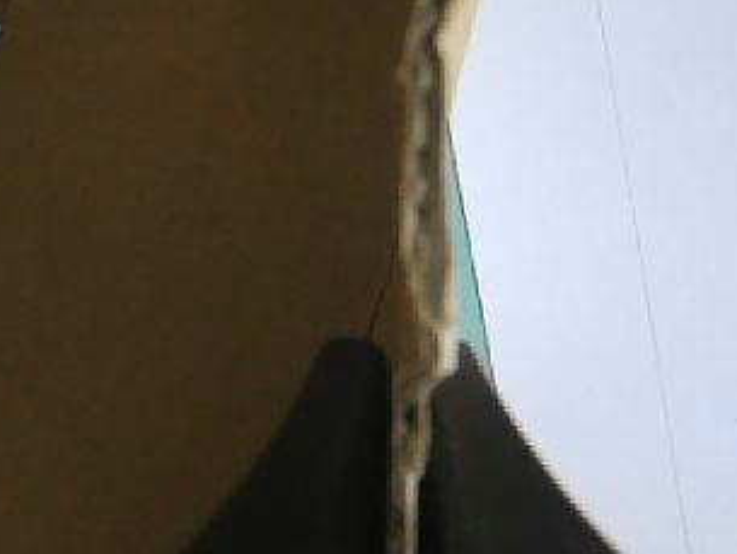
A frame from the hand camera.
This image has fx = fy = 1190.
### does pixel [728, 64] sit closer to the lens than pixel [566, 281] does
No.

### distance camera pixel [656, 122]
Report lengths in cm. No need to be exact.
Approximately 211 cm.

### Find the depth of pixel [235, 509]. Report lengths in cm. No need to be exact.
Approximately 9 cm.

### How far into the scene is pixel [544, 523], counting from the camera (cm)? No need to be exact.
Approximately 9 cm.

### Give the depth of pixel [411, 501] relative to the camera. Report lengths in cm. No need to be exact.
Approximately 10 cm.

### Need depth of pixel [448, 526] from the camera. Report lengths in cm. No need to be exact.
Approximately 9 cm.

